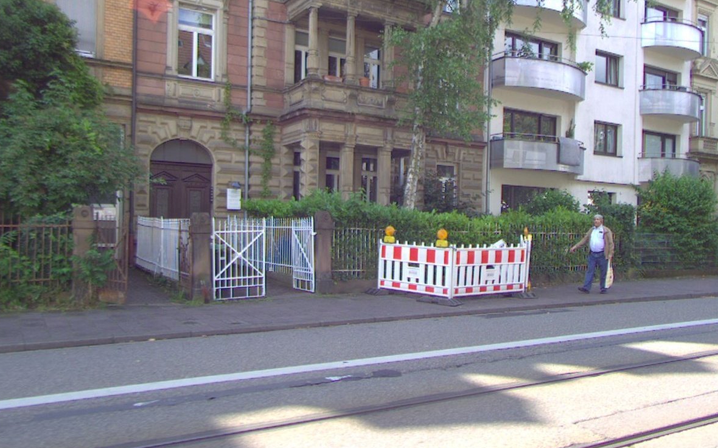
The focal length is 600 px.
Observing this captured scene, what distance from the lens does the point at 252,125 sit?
1744cm

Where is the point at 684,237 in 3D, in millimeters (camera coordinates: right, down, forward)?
(10257, 398, 19126)

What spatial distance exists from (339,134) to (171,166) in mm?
4807

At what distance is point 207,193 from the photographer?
17118mm

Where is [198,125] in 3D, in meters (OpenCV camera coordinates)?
(-4.54, -2.67, 16.79)

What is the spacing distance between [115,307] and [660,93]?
989 inches

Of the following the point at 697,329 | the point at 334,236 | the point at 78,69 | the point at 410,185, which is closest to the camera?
the point at 697,329

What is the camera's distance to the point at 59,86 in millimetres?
13465

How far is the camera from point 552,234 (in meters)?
16.0

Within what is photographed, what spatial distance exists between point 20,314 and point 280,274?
6045mm

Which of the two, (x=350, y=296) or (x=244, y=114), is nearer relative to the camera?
(x=350, y=296)

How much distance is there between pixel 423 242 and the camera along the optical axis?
44.8 ft

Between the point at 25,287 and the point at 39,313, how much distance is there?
110 centimetres

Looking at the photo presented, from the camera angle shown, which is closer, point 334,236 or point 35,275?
point 35,275

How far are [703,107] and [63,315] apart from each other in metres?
31.6

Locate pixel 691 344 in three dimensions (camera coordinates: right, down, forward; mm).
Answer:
(4343, 1517, 7934)

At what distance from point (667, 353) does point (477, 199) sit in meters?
15.3

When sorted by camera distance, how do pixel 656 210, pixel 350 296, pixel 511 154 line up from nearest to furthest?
1. pixel 350 296
2. pixel 656 210
3. pixel 511 154

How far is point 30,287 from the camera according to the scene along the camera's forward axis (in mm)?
9346

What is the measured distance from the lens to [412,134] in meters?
16.5

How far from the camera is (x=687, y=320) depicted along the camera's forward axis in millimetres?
9754

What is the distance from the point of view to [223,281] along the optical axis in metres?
11.3

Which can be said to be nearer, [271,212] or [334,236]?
[334,236]
